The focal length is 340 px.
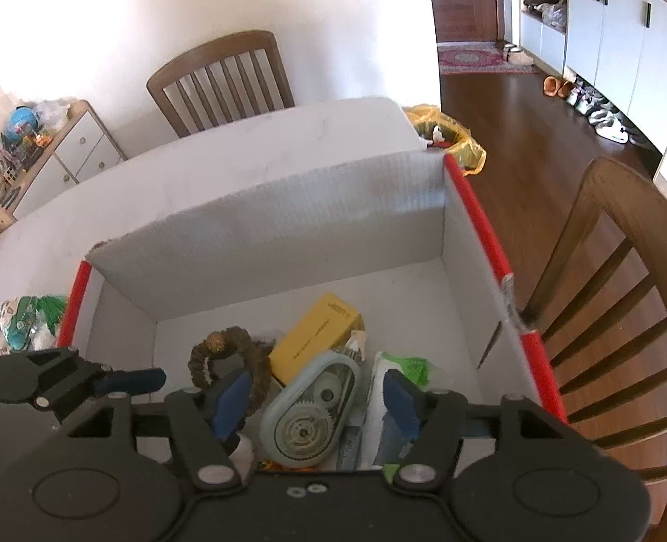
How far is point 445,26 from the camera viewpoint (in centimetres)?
208.6

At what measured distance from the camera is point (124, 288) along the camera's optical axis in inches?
9.77

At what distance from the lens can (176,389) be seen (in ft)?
0.828

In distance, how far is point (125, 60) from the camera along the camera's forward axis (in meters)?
0.865

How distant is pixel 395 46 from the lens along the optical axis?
0.972 metres

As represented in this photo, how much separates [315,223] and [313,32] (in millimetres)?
1020

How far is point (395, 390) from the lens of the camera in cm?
10.5

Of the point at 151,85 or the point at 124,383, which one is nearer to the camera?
the point at 124,383

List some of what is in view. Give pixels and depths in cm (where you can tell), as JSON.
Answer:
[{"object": "green-and-white packet", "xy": [399, 366]}, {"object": "pale blue tape dispenser", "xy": [307, 410], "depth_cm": 18.9}]

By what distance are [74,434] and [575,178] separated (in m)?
1.768

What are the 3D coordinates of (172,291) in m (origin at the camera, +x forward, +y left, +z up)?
(0.264, 0.135, -0.015)

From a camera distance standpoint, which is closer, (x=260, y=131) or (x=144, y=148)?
(x=260, y=131)

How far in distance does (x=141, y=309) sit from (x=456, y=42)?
2.960 m

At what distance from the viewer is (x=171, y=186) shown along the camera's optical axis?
43.1 cm

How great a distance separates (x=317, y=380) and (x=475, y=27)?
302.6cm

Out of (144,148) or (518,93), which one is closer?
(144,148)

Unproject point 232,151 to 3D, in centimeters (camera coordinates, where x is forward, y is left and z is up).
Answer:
(44.0, 13.7, 16.7)

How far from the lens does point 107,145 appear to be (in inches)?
42.29
